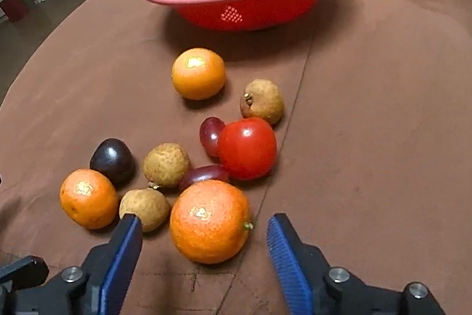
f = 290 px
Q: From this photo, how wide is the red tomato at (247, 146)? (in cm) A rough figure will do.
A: 3
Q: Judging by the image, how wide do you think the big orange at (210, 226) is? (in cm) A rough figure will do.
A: 4
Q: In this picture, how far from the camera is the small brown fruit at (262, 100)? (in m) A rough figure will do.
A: 0.16
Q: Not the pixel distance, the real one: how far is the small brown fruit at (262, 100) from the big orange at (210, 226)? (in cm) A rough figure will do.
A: 8
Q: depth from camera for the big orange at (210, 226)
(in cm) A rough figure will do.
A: 12
